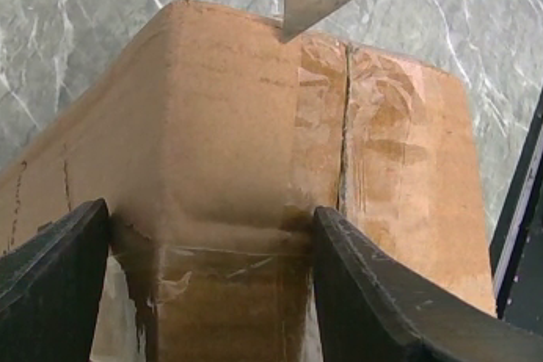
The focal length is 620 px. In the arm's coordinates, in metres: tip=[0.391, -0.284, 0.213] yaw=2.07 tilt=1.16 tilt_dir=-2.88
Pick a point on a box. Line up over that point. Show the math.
Box: at (218, 130)
Where the gripper would land: (207, 219)
Error right in the image ≈ -0.006 m
Error up in the image ≈ 0.018 m
Image right, in the arm's axes = (cos(yaw), sin(yaw)) = (cos(2.07), sin(2.07)) = (-0.479, 0.878)
Image up, in the arm's axes = (-sin(yaw), cos(yaw)) = (-0.878, -0.479)
Move = error right × image right + error up × image up = -0.006 × (-0.479, 0.878) + 0.018 × (-0.878, -0.479) = (-0.013, -0.014) m
New position = tip + move = (0.391, -0.284) + (-0.013, -0.014) = (0.378, -0.298) m
Distance to move = √((-0.013)² + (-0.014)²) = 0.019 m
Already lined up (within 0.02 m)? 0.019 < 0.02, so yes
